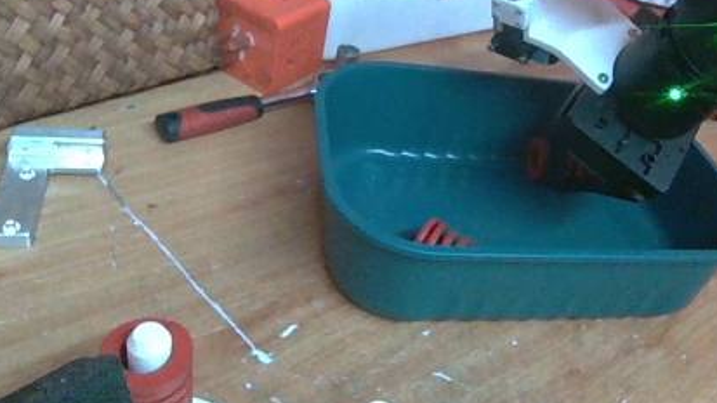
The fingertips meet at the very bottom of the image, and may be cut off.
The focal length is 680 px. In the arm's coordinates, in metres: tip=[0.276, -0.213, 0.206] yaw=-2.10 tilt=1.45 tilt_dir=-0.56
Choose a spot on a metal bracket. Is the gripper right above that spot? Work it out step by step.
Metal bracket: pixel (40, 153)
Where the gripper would land: below the picture
Error right in the picture ≈ -0.189 m
Error up in the picture ≈ 0.235 m
Picture right, in the arm's axes = (cos(yaw), sin(yaw)) = (cos(-2.10), sin(-2.10)) = (-0.505, -0.863)
Picture up, in the arm's axes = (-sin(yaw), cos(yaw)) = (0.863, -0.505)
Move = error right · picture right + error up · picture up = -0.189 · (-0.505, -0.863) + 0.235 · (0.863, -0.505) = (0.298, 0.044) m
Target = tip + move = (0.276, -0.213) + (0.298, 0.044) = (0.574, -0.169) m
Length of the move = √(0.298² + 0.044²) = 0.301 m
Lined up (within 0.02 m)? 0.301 ≥ 0.02, so no
